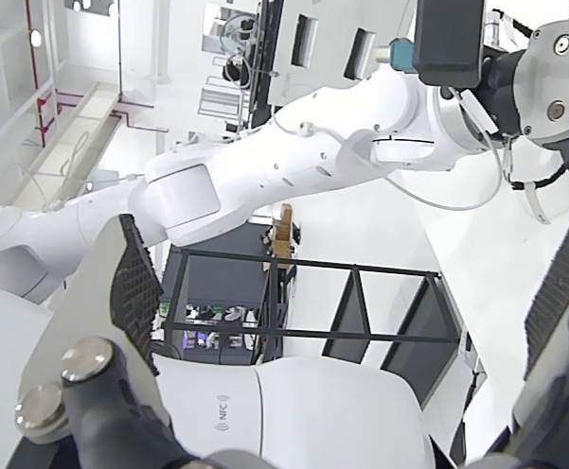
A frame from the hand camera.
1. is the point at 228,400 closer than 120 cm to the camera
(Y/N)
Y
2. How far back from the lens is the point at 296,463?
45.8 cm
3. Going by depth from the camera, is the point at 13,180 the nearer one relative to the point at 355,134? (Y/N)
N
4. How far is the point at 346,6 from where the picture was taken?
93.4 cm
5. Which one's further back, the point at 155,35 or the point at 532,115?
the point at 155,35
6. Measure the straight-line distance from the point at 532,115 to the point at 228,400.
40.1 cm
